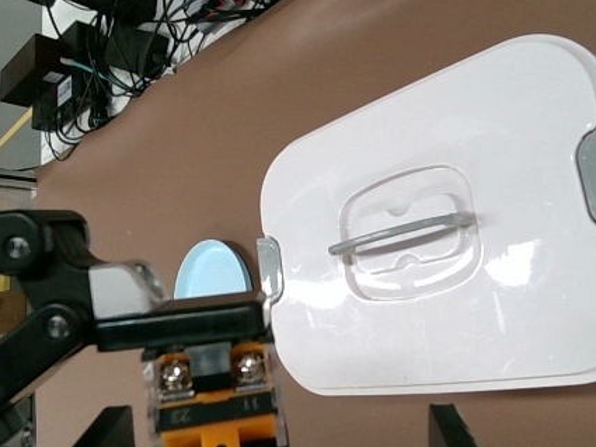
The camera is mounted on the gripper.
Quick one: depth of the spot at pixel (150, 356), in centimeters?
13.2 centimeters, roughly.
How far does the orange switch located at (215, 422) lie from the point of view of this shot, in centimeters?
I'd say 12.6 centimeters.
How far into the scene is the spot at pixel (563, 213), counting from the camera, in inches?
Roughly 13.3 inches.
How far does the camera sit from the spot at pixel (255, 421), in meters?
Depth: 0.127 meters.
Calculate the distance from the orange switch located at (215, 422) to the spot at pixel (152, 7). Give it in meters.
1.067 meters
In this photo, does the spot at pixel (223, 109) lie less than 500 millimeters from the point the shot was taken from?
no
